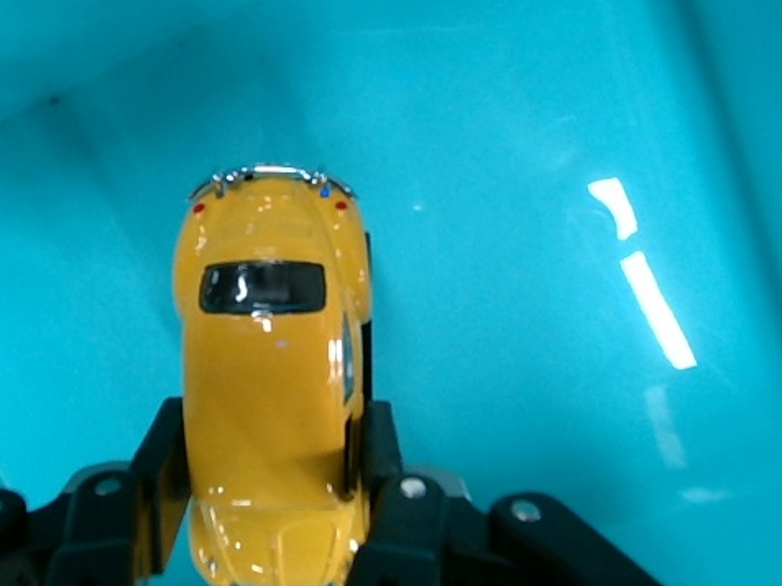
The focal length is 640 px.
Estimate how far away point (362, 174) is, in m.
0.212
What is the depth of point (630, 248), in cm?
20.8
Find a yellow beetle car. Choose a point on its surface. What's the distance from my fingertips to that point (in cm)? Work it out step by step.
Where the fingertips would meet: at (281, 437), depth ≈ 16.4 cm
Yellow beetle car: at (273, 251), depth ≈ 13.7 cm
Forward = object depth − fingertip depth = 13.7 − 16.4 = -2.7 cm
Right of the fingertips ≈ 0.0 cm
Down from the fingertips ≈ -5.0 cm
Straight-line distance = √(forward² + right² + down²) = √((-2.7)² + 0.0² + (-5.0)²) = 5.7 cm
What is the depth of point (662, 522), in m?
0.219
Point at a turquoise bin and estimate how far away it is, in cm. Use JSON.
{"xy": [551, 27], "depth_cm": 19.5}
